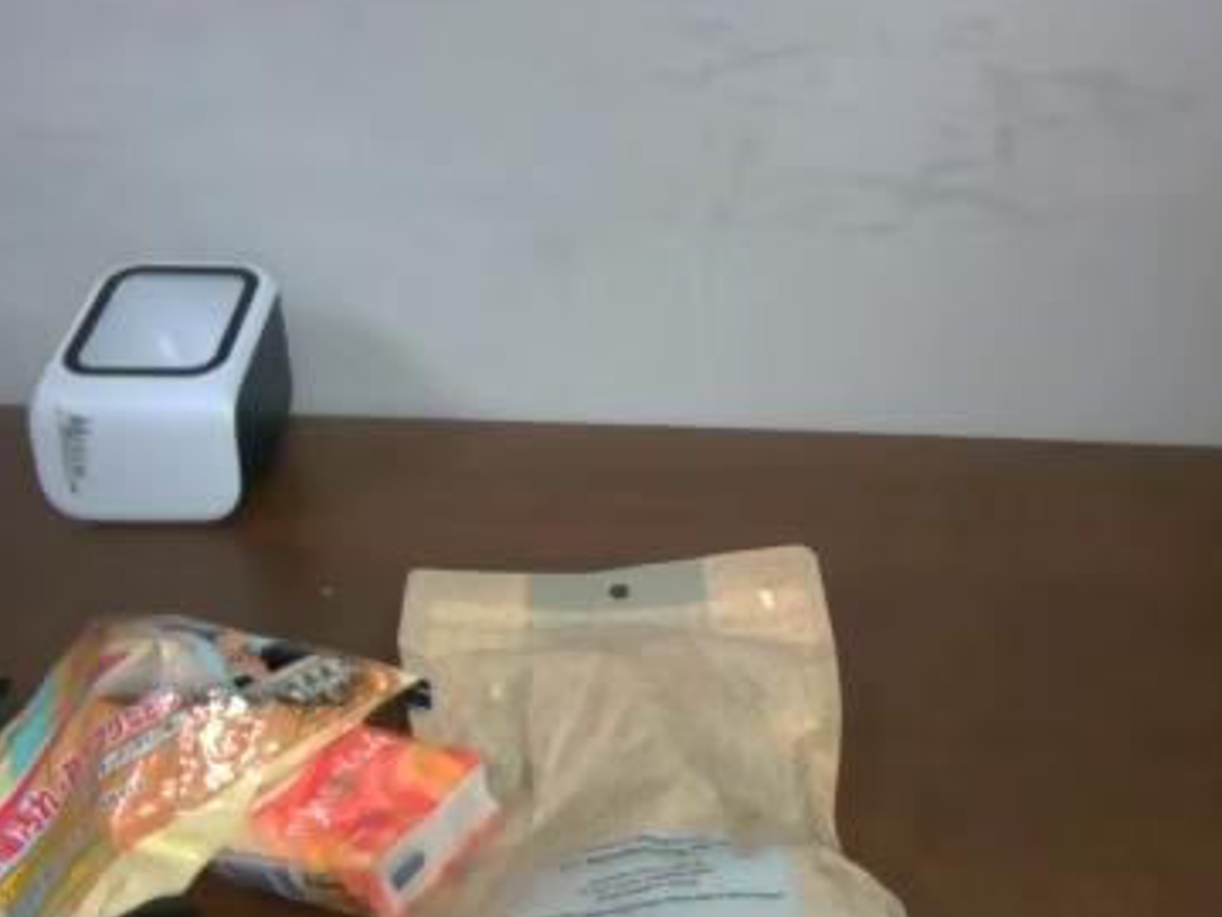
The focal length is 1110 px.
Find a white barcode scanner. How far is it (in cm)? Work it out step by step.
Position in the image: (157, 409)
Edges: (39, 393), (290, 393)
Span in the image = 290 - 39 = 251 px
Physical span ≈ 11.6 cm
Depth = focal length × physical span / span in the image = 1110 × 11.6 / 251 = 51.3 cm
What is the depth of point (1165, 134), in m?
0.56
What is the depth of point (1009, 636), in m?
0.45
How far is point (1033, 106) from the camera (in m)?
0.56
